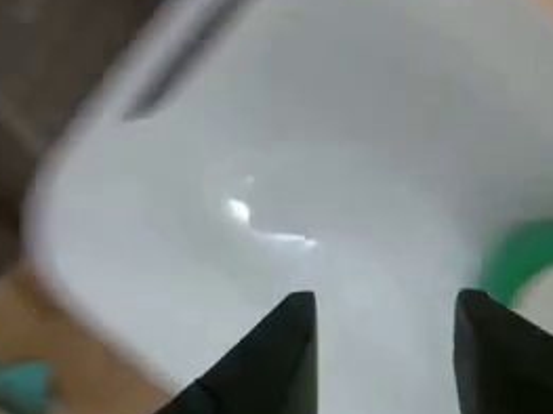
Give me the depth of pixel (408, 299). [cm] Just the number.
24.6

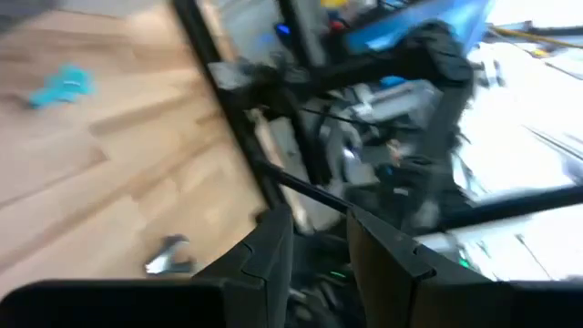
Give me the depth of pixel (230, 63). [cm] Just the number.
62.8

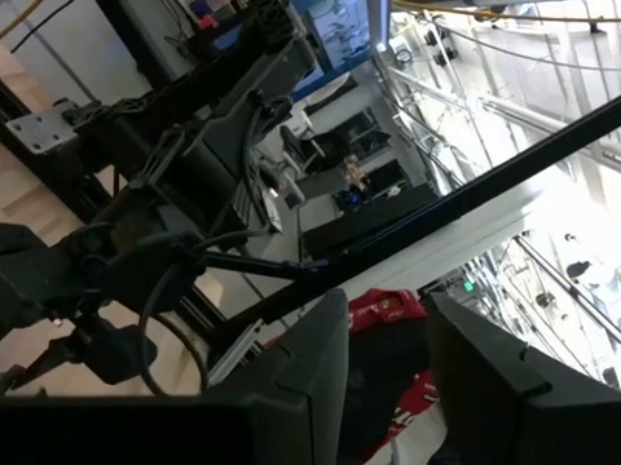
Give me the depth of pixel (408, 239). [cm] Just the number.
68.4

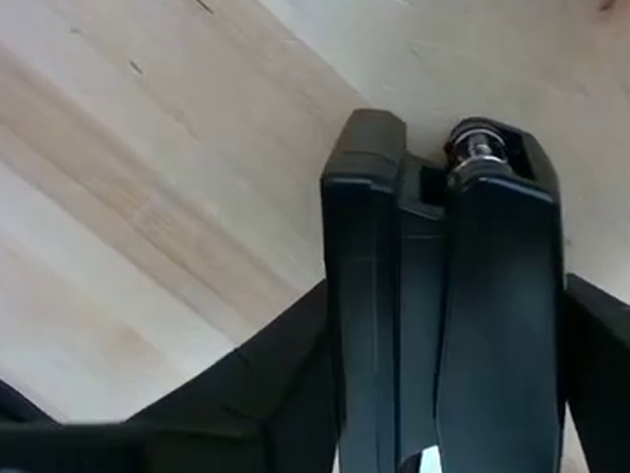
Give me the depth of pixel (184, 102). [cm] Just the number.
11.4

